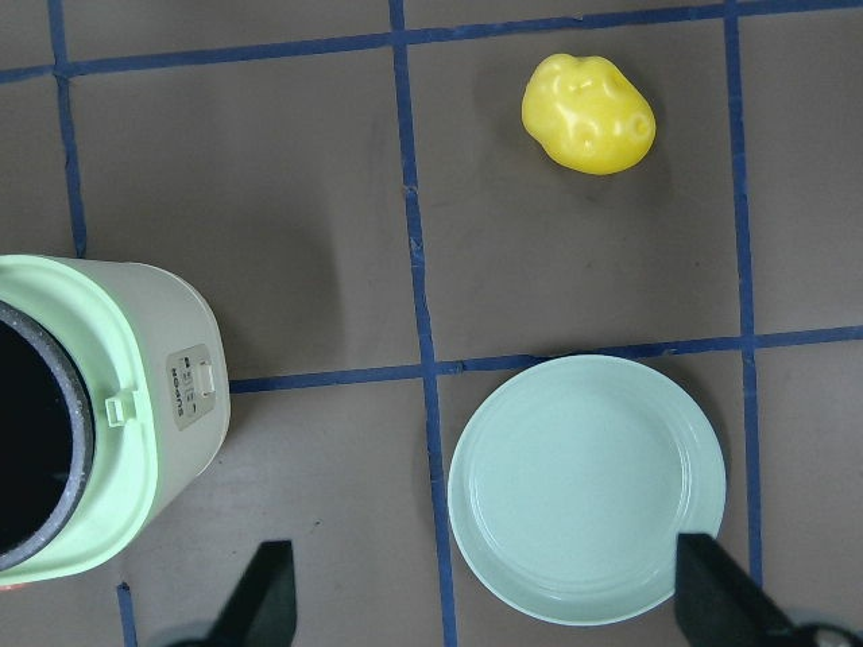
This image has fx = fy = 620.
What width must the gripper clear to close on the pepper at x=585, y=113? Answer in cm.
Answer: I'd estimate 9.2 cm.
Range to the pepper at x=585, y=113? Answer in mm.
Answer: Its depth is about 407 mm.
